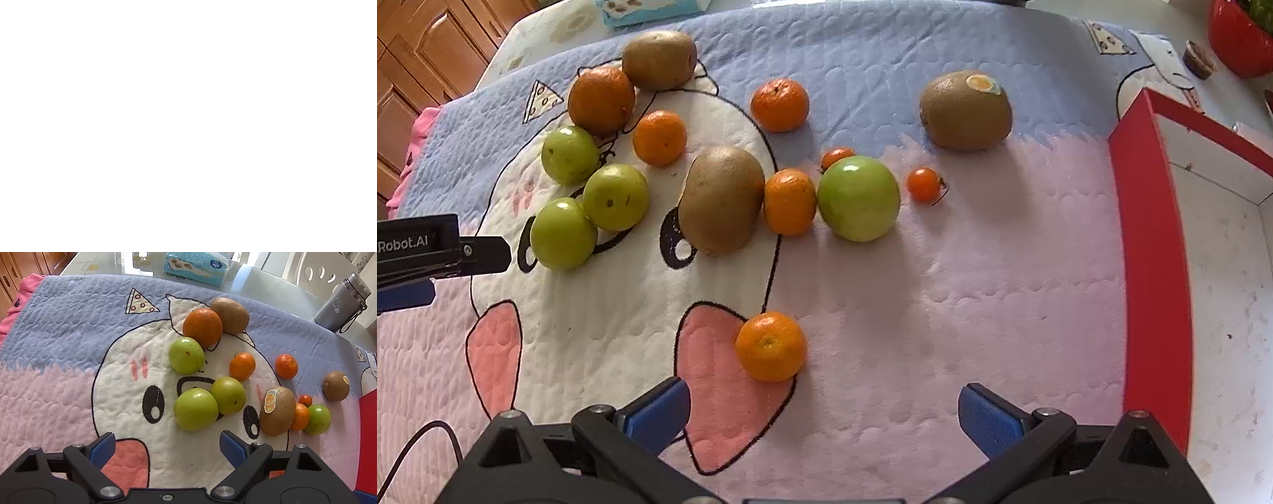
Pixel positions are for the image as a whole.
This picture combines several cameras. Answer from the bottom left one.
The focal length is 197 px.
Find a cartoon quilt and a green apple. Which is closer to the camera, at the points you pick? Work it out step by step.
Cartoon quilt: at (60, 371), depth ≈ 24.3 cm
Green apple: at (195, 409), depth ≈ 20.9 cm
Comparison: 20.9 < 24.3
Answer: green apple
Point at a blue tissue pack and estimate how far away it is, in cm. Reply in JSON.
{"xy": [195, 263], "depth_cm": 34.3}
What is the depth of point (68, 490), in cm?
5.5
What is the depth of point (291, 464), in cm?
7.1
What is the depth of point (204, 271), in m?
0.353
